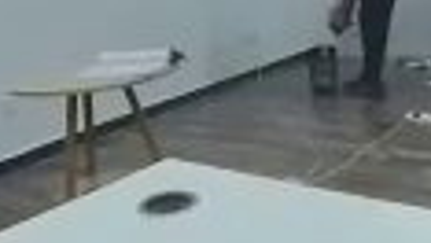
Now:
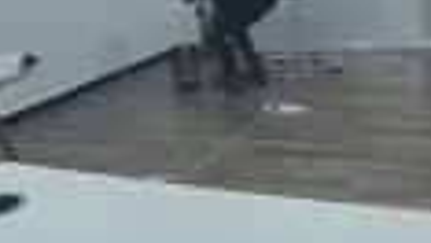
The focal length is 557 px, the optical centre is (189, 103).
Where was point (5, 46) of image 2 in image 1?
[151, 41]
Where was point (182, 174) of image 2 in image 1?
[317, 179]
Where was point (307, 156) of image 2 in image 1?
out of view
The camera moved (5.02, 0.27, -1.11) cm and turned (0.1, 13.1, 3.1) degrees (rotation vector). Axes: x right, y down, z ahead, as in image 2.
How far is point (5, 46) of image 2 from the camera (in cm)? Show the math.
In image 1: (151, 41)
Lens distortion: too large to triangulate
Depth by eye ≈ 338.7 cm
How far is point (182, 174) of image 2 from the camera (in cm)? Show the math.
In image 1: (317, 179)
Lens distortion: small
With the camera's turn undone = (317, 179) rotated by (-0.1, -13.1, -3.1) degrees = (191, 175)
Shift in x = 191 - 182 = 9 px, too small to triangulate
Depth by eye ≈ 238.6 cm
